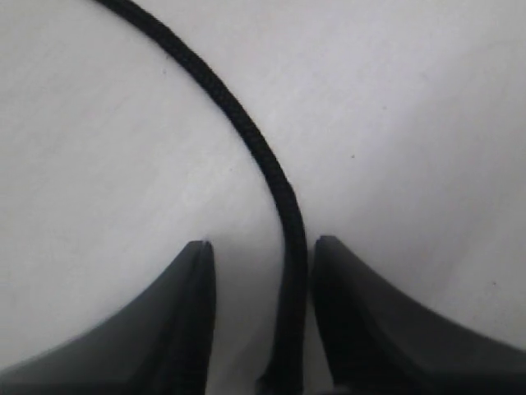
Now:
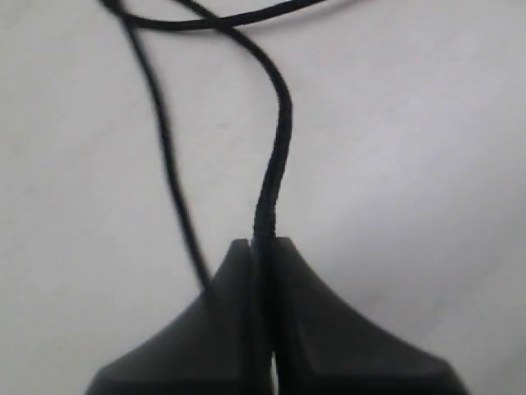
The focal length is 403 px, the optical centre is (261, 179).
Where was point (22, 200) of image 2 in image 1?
out of view
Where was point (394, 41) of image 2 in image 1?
out of view
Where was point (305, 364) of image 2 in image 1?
on the gripper
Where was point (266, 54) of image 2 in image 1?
out of view
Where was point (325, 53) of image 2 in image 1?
out of view
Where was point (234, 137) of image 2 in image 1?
out of view
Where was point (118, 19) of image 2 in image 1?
out of view
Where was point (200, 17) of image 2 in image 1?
out of view
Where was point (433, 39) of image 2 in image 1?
out of view
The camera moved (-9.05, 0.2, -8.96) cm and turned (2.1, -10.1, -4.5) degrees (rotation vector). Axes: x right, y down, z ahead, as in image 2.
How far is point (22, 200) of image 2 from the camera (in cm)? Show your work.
Match in image 1: out of view, so can't triangulate
Depth by eye: about 27.3 cm
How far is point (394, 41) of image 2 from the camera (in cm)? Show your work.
Match in image 1: out of view, so can't triangulate
Depth by eye: about 23.8 cm
